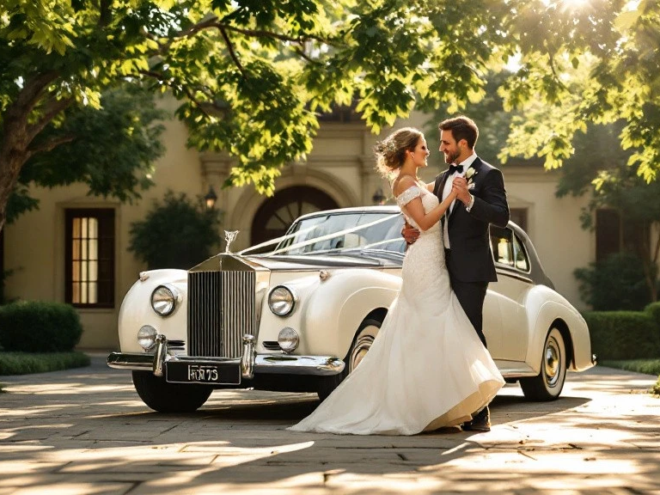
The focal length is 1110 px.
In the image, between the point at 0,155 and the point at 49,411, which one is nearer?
the point at 49,411

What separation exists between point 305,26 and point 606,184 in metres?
13.2

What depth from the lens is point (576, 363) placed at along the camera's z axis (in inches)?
426

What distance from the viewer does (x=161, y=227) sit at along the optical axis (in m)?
25.5

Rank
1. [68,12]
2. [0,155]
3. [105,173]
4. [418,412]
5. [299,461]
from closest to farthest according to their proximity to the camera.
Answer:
1. [299,461]
2. [418,412]
3. [68,12]
4. [0,155]
5. [105,173]

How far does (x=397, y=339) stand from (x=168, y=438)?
63.4 inches

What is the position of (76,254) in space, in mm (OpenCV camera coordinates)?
(-6104, 176, 26701)

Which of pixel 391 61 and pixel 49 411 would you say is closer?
pixel 49 411

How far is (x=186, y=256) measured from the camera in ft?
82.9

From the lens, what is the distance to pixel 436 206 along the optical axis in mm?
7297

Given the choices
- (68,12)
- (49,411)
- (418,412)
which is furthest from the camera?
(68,12)

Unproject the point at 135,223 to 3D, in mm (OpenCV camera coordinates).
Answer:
(-4570, -555, 26101)

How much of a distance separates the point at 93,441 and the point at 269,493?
2.26 meters

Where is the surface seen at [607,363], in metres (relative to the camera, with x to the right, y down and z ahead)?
(4.93, 2.07, 19.93)

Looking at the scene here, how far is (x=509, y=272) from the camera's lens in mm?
9996

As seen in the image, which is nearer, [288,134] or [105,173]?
[288,134]

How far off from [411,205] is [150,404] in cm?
286

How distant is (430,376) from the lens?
276 inches

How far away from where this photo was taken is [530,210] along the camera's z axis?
2697 centimetres

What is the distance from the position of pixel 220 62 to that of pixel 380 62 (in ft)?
11.8

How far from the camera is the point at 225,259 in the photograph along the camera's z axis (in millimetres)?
8168

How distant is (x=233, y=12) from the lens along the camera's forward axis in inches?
541

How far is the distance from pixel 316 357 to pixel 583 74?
1390cm
